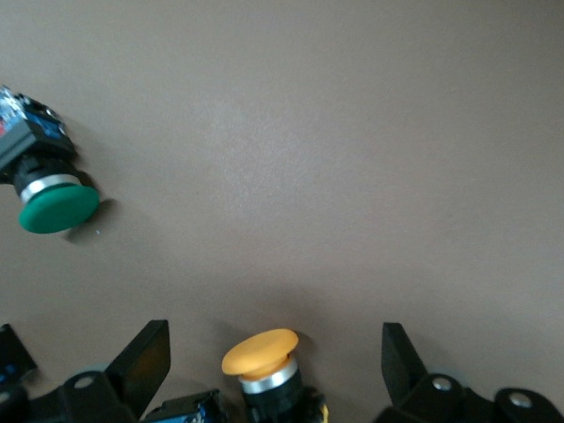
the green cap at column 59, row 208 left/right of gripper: left
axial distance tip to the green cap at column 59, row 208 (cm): 3.4
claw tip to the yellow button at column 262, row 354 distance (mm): 16
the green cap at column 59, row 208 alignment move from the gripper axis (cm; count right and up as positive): (-11.7, 5.1)
